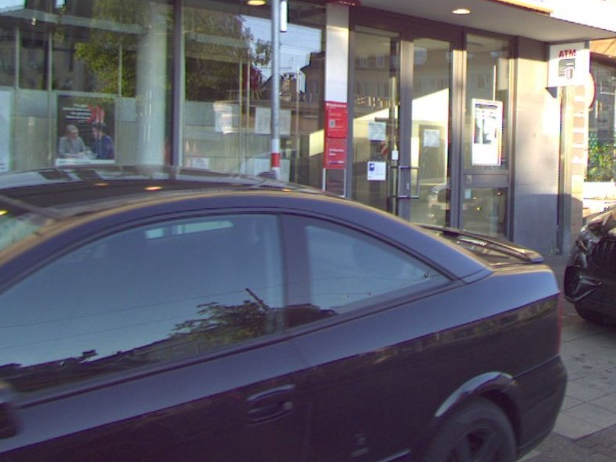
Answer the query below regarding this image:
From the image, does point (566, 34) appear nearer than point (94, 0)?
No

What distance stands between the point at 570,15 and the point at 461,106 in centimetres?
306

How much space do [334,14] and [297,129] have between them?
137 cm

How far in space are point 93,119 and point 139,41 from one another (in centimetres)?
86

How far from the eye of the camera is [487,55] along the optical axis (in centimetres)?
1162

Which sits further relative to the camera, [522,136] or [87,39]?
[87,39]

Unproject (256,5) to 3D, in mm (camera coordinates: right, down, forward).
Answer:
(-612, -2585, 9118)

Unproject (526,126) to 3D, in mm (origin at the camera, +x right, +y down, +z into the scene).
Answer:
(3117, -1435, 10965)

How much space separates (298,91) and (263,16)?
155cm

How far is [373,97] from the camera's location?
13.6 meters

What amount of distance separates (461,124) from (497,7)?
1.71 meters

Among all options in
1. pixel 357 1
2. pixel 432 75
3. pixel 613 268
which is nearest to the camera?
pixel 613 268

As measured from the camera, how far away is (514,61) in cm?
1081

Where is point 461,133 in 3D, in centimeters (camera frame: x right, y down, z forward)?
(203, -124, 1019)

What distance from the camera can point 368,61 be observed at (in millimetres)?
13715

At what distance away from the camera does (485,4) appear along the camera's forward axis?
29.1ft

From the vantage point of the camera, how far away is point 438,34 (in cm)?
977

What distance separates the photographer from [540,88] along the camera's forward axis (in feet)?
36.5

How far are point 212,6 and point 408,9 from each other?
2.40m

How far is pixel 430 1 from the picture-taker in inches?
347

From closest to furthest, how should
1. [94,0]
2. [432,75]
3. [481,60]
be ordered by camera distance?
[94,0], [481,60], [432,75]

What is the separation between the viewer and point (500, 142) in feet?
35.2
